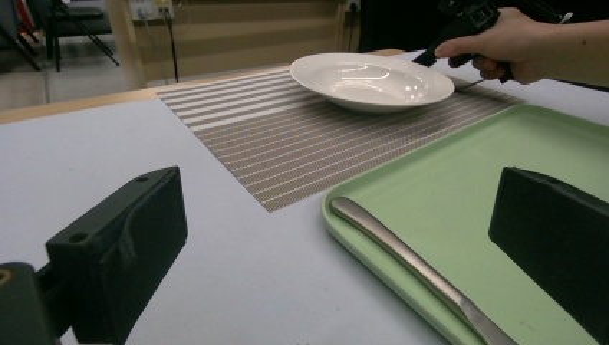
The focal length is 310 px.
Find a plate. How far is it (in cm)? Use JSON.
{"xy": [371, 82], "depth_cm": 47.1}
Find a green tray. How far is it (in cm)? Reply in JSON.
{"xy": [428, 191], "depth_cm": 26.0}
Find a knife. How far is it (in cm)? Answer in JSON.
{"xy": [345, 207], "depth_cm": 22.7}
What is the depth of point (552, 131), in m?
0.373
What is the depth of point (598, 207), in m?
0.067
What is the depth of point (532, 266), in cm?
8.3
